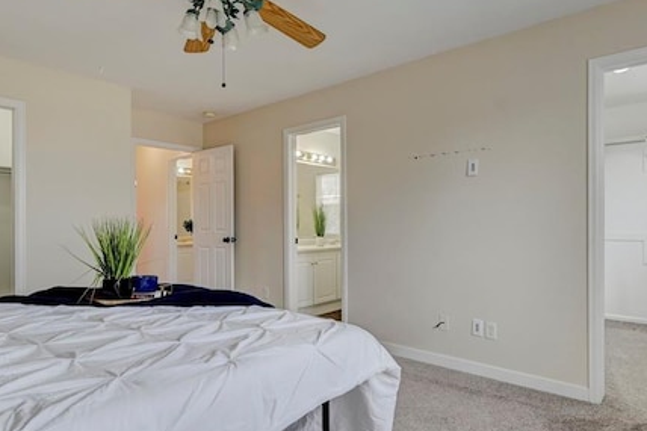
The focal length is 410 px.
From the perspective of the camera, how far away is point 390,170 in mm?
3537

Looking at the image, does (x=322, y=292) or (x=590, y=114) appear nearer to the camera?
(x=590, y=114)

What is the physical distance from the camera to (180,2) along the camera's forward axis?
8.50 feet

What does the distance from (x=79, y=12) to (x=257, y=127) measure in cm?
223

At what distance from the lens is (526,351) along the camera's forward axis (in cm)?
271

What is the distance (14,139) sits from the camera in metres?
3.51

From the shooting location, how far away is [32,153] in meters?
3.57

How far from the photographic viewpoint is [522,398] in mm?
2516

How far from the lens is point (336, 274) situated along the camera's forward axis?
17.6 ft

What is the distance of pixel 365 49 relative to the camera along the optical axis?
3.18 metres

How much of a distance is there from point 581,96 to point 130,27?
303 cm

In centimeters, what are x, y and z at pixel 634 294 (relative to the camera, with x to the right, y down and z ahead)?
(353, 90, 436)

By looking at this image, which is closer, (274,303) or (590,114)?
(590,114)

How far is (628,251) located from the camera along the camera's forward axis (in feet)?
14.6

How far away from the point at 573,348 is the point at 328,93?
300cm

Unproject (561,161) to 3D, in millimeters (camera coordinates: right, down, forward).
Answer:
(1582, -354, 2613)

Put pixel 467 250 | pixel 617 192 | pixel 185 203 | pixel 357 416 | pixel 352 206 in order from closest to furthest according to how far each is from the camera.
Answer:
1. pixel 357 416
2. pixel 467 250
3. pixel 352 206
4. pixel 617 192
5. pixel 185 203

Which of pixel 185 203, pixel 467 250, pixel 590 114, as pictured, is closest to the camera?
pixel 590 114

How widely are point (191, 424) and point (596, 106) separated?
280cm

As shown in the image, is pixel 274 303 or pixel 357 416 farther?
pixel 274 303

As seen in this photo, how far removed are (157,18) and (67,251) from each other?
2.19 m

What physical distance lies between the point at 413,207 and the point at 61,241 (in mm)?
3066

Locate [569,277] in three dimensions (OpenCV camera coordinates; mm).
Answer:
(1614, 410, 2551)
